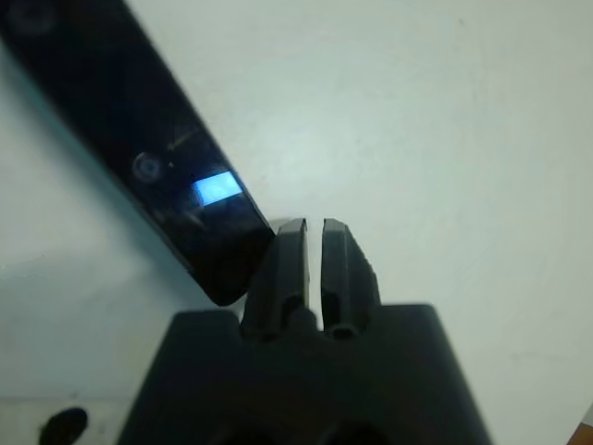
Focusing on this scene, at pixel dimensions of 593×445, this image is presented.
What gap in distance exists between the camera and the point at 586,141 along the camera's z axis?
0.249 metres

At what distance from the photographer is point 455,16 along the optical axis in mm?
148

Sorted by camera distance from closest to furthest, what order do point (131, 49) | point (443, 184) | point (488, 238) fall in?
point (131, 49)
point (443, 184)
point (488, 238)

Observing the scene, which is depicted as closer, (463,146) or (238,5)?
(238,5)

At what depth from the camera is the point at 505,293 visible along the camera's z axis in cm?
21.4

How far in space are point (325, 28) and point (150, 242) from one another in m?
0.098

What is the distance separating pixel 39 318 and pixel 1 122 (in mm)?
53

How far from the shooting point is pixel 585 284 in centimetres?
30.2

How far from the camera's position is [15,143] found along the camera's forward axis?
8.0cm

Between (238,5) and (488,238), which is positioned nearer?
(238,5)

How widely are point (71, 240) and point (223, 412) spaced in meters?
0.072

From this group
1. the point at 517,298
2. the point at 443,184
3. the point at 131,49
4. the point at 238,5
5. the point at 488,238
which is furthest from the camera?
the point at 517,298

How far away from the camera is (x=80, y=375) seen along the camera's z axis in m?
0.093

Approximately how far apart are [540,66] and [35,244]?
0.919 feet

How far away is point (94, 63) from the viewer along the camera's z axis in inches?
2.96

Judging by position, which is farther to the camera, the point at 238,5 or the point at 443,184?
the point at 443,184

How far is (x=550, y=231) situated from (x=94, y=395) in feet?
1.030

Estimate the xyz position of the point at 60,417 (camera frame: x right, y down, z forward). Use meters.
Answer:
(-0.073, 0.060, 0.091)

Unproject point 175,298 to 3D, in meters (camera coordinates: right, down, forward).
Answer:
(-0.041, 0.026, 0.104)

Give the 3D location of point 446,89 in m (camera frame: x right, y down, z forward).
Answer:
(0.075, -0.067, 0.152)

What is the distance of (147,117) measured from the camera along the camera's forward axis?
0.083m

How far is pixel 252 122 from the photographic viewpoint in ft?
0.347
